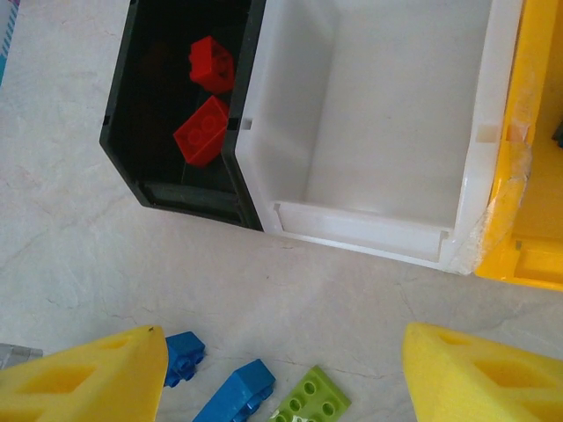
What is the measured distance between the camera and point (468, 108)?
0.205 m

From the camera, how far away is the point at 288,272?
0.819 feet

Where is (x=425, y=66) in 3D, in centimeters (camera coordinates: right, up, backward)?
(9.5, 9.4, -22.0)

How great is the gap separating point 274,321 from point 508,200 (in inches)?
6.76

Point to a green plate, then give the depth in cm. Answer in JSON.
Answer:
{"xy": [310, 400], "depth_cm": 22.1}

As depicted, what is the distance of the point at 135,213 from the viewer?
0.333 metres

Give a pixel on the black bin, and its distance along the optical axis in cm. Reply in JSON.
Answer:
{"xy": [188, 198], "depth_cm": 25.0}

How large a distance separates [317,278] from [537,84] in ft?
0.530

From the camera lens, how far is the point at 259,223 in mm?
224

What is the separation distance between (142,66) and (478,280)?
0.267 meters

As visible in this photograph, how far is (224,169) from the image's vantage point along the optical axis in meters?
0.285

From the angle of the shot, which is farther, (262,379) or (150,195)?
(150,195)

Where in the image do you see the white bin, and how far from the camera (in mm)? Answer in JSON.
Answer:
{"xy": [361, 229], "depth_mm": 188}

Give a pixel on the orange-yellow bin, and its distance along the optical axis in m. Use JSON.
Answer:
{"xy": [537, 176], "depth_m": 0.183}

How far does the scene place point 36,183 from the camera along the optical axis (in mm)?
424

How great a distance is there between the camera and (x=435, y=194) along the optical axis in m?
0.208

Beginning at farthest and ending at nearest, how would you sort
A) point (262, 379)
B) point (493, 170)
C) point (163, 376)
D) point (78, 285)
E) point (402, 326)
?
point (78, 285), point (262, 379), point (402, 326), point (493, 170), point (163, 376)

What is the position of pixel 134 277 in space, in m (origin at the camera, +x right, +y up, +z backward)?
(-0.135, -0.061, -0.324)

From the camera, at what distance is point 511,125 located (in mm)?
127

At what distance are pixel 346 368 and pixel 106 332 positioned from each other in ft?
0.782

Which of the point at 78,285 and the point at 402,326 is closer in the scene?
the point at 402,326
